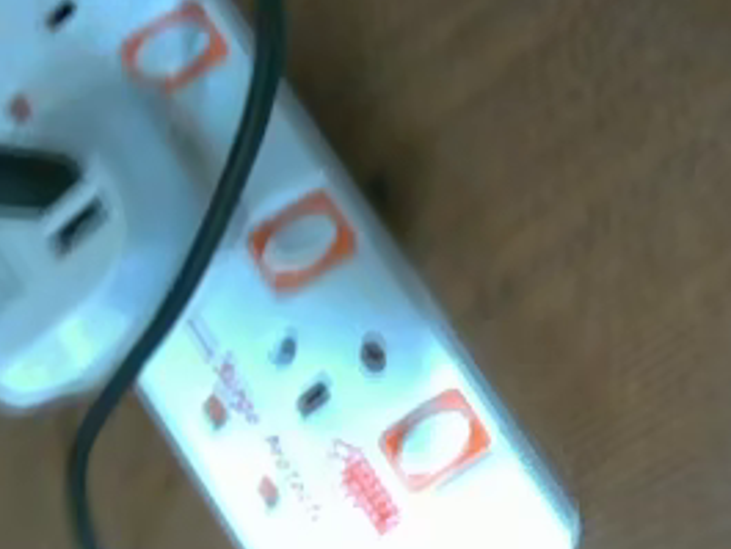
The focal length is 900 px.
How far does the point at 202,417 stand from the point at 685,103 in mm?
136

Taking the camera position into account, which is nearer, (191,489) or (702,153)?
(702,153)

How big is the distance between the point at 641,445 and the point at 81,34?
0.166m

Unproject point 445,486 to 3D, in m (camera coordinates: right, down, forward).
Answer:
(0.018, 0.047, 0.199)

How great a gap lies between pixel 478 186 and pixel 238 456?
0.086 meters

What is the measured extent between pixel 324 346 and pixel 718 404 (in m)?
0.094

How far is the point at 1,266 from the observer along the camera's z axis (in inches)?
7.66

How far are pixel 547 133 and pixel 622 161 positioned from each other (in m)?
0.019

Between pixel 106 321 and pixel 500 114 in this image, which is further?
pixel 500 114

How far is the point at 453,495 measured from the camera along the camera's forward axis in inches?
7.81

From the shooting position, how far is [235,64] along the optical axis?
0.712 ft

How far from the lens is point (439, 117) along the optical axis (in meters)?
0.224

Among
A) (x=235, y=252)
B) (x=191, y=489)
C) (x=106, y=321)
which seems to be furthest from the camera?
(x=191, y=489)

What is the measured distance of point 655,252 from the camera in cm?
20.7

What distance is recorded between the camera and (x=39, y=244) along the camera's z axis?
0.627 ft

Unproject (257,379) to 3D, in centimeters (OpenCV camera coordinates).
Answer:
(-2.4, 2.4, 21.2)

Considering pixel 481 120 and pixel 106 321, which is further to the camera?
pixel 481 120

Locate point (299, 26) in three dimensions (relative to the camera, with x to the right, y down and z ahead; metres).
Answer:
(-0.016, -0.064, 0.236)

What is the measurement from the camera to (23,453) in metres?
0.267

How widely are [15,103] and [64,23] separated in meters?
0.023

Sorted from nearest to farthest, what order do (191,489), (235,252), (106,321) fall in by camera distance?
1. (106,321)
2. (235,252)
3. (191,489)

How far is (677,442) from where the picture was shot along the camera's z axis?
0.206m

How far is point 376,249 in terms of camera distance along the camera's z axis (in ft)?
0.688
